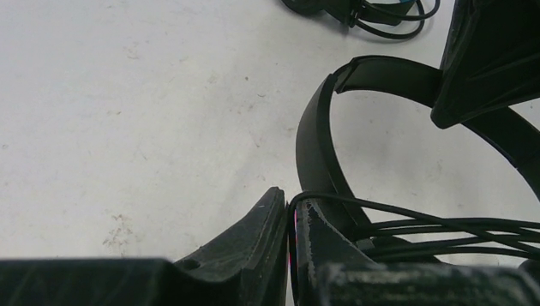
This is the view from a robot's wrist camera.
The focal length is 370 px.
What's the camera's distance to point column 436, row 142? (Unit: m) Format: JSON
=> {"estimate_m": 0.372}
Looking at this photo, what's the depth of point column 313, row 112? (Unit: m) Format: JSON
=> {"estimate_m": 0.164}
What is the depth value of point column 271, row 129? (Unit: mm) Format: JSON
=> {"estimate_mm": 366}
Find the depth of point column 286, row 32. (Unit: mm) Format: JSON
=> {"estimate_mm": 460}
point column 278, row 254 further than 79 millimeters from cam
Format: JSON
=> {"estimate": true}
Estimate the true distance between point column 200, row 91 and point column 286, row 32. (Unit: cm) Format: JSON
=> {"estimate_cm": 14.5}
